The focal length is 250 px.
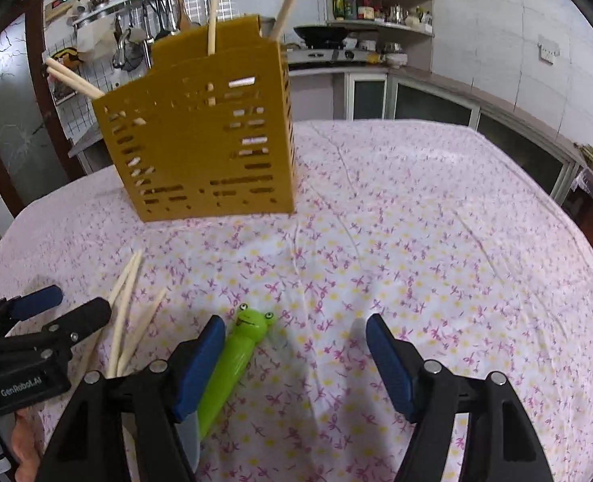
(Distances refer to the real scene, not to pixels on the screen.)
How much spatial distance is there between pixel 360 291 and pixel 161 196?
0.577ft

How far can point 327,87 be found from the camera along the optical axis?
104.6 cm

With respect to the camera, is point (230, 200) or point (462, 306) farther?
point (230, 200)

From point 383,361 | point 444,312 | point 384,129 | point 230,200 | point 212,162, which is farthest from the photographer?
point 384,129

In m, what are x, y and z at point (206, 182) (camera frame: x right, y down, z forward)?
(-0.070, -0.046, 0.181)

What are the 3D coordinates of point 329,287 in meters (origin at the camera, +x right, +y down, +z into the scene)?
(0.020, 0.028, 0.145)

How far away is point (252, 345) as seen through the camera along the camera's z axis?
0.119 meters

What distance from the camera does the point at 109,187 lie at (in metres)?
0.271

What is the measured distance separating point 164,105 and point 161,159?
1.80 inches

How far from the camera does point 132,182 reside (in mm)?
178

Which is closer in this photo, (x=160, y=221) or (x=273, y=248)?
(x=273, y=248)

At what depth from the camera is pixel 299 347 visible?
120 millimetres

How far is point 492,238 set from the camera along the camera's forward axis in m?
0.161

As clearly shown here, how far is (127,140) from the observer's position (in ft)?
0.493

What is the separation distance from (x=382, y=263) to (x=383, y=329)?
0.064m

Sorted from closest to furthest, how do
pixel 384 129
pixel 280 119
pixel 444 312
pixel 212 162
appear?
pixel 444 312, pixel 280 119, pixel 212 162, pixel 384 129

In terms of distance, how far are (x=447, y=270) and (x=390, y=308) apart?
0.179ft

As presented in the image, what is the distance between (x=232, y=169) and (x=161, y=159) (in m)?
0.060

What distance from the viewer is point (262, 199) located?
0.191m

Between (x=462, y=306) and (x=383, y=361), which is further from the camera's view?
(x=462, y=306)

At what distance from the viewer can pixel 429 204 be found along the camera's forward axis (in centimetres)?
19.3

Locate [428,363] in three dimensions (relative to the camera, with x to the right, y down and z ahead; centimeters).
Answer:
(4.7, 4.3, 7.1)

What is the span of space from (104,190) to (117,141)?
176mm
